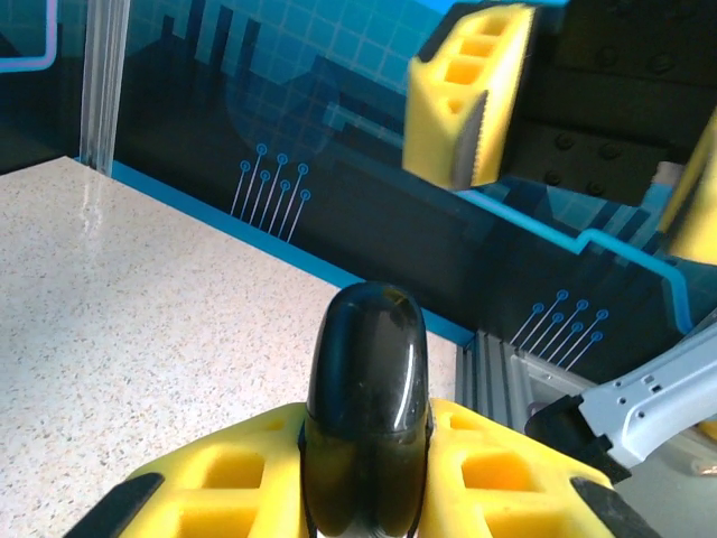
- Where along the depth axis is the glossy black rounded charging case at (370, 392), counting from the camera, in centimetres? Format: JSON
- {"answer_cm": 6.5}
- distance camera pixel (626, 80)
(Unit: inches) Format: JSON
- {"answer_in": 5.7}
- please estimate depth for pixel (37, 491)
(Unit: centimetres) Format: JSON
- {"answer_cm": 33.0}
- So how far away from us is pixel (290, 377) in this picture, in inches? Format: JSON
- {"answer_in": 20.3}
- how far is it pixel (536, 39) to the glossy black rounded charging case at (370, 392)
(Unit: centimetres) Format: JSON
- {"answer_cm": 15.1}
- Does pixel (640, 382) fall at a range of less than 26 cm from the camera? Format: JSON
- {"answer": false}
